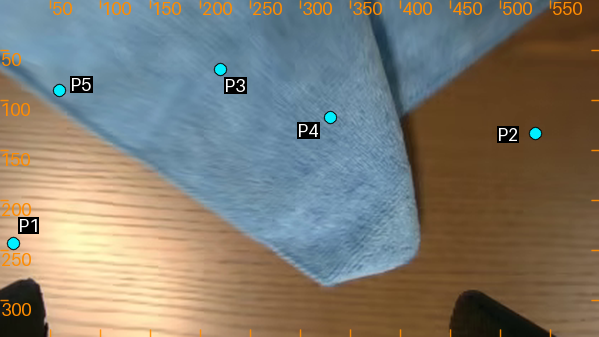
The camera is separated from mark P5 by 191 mm.
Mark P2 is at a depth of 223 mm.
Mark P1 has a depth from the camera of 210 mm.
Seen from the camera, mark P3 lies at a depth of 194 mm.
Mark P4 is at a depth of 199 mm.
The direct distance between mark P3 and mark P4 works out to 51 mm.
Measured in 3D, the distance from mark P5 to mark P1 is 81 mm.
